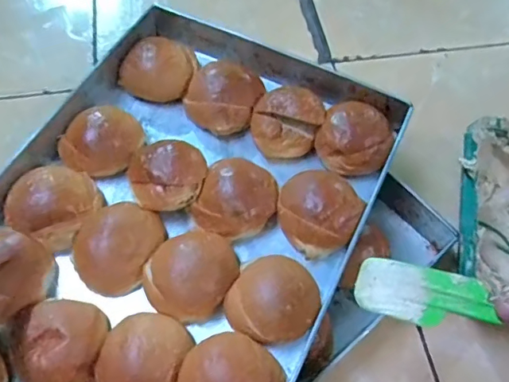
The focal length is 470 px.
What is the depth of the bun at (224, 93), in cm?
66.3
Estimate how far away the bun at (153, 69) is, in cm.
68.1
